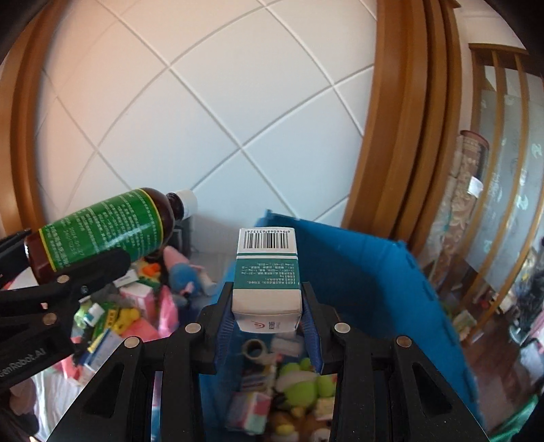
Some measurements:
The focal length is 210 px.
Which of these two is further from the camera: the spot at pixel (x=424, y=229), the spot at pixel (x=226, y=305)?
the spot at pixel (x=424, y=229)

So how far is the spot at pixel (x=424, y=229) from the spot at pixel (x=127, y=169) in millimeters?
~1264 mm

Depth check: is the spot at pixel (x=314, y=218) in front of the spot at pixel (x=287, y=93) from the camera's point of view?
no

